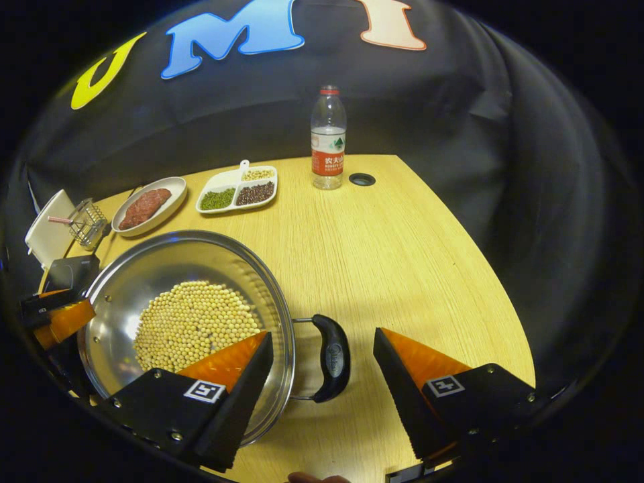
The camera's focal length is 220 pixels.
How far away from the viewer does point [300, 314] sit?

0.216 m

Report the depth value at point [218, 298].

0.216 m

Looking at this photo, what's the depth of point [182, 326]?

0.188 m

what depth is point [421, 263] at

0.257 m

